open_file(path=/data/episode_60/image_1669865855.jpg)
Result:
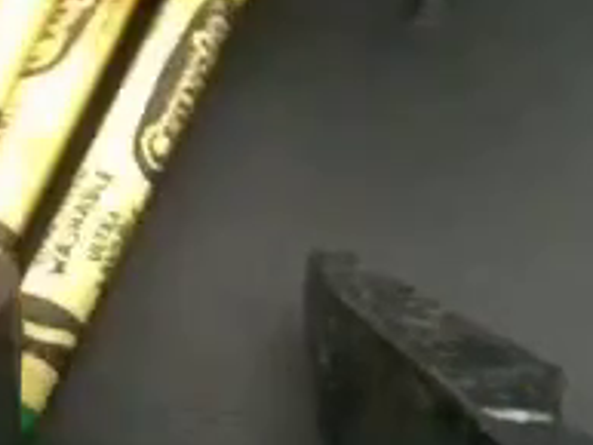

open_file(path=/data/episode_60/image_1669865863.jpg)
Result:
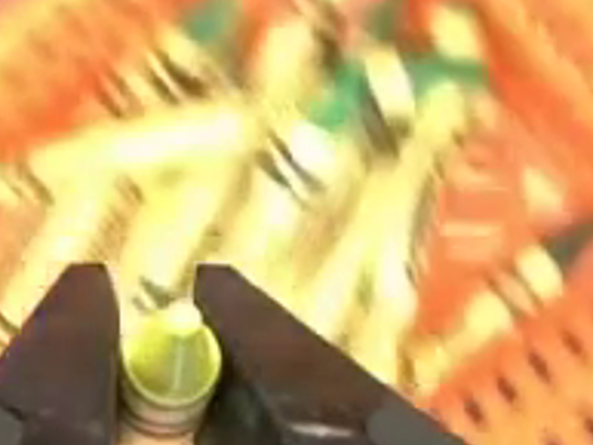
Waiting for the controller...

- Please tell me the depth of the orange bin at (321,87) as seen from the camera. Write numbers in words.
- nineteen centimetres
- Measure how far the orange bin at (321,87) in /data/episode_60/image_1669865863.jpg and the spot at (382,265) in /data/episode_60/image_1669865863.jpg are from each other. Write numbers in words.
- three centimetres
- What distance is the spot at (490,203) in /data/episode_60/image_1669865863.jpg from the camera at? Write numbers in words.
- twenty centimetres
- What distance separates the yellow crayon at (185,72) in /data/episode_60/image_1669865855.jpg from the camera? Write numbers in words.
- thirteen centimetres
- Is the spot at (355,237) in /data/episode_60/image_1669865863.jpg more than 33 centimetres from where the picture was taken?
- no
